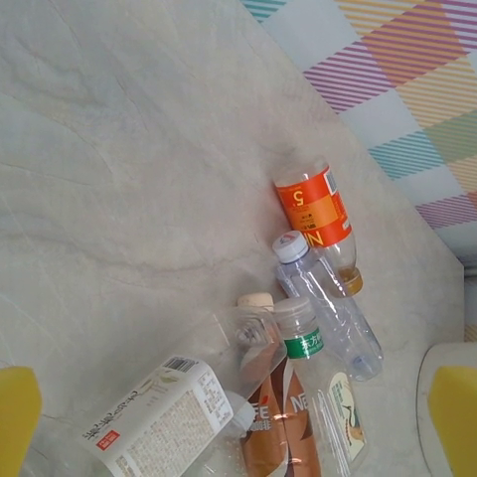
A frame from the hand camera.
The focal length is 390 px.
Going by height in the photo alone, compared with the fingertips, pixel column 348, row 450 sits lower.
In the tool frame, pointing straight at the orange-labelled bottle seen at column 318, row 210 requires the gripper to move down.
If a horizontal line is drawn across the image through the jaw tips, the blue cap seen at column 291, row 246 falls above it.
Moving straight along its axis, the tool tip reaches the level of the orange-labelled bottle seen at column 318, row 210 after 0.296 meters.
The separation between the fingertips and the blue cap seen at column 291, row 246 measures 0.287 meters.
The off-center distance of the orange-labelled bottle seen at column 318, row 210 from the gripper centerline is 0.088 meters to the right.
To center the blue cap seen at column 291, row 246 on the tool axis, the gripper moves 0.058 meters to the right and 0.097 meters down.
